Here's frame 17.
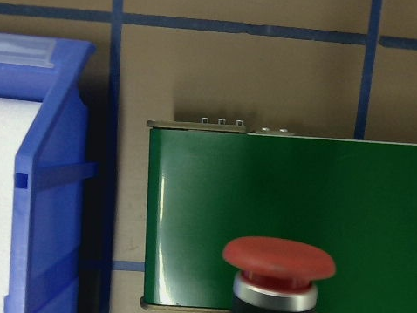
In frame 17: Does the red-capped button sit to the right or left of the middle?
right
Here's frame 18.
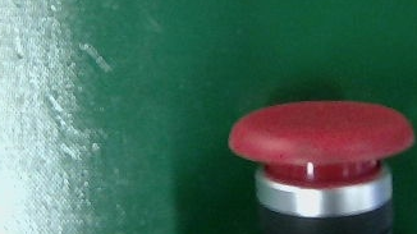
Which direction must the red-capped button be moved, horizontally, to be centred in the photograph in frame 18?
left
